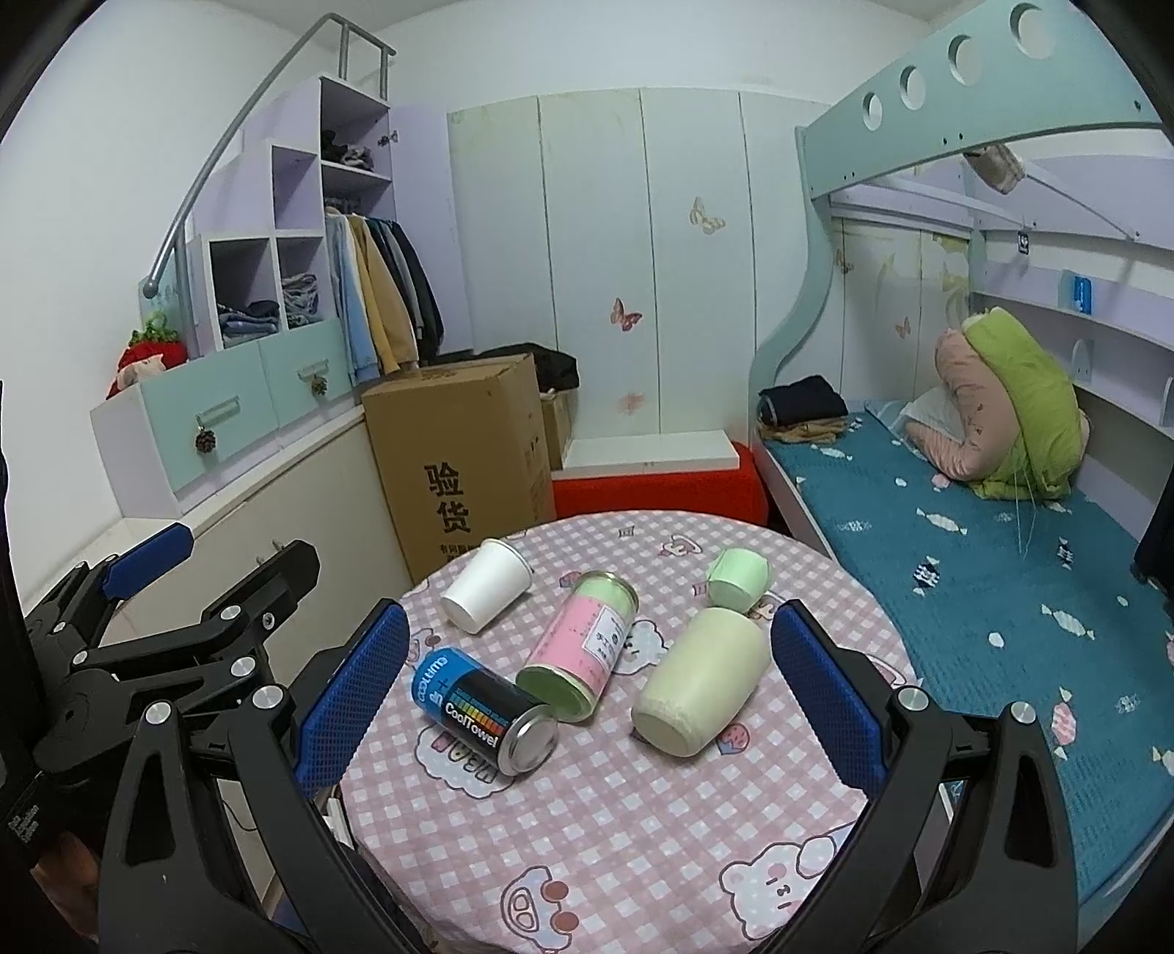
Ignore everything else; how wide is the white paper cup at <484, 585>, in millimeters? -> Approximately 62 mm.
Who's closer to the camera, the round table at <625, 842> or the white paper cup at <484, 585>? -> The round table.
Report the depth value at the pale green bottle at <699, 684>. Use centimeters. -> Approximately 28.4 cm.
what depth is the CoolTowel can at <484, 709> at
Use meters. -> Approximately 0.286 m.
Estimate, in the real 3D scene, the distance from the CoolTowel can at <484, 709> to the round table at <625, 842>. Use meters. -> Approximately 0.140 m.
